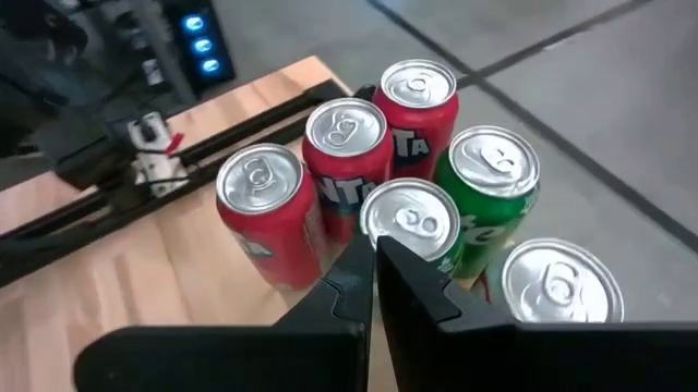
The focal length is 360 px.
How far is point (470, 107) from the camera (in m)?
1.786
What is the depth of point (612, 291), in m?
0.167
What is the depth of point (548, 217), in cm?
140.9
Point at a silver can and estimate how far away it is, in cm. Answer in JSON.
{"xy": [549, 282], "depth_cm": 17.1}
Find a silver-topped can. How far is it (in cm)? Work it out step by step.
Pixel: (408, 210)
Edges: (365, 201), (459, 236)
Span in pixels = √((459 - 365)² + (236 - 201)²) = 100 px
Physical span ≈ 5.4 cm
Depth = focal length × physical span / span in pixels = 360 × 5.4 / 100 = 19.4 cm
